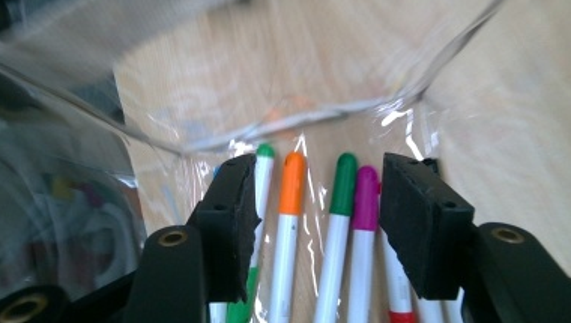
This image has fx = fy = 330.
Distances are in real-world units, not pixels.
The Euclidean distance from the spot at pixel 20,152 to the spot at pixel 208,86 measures 20 centimetres.
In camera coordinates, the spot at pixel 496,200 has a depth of 24 centimetres.
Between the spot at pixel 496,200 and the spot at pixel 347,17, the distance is 19 centimetres.
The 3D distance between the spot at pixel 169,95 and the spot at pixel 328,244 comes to 18 centimetres.
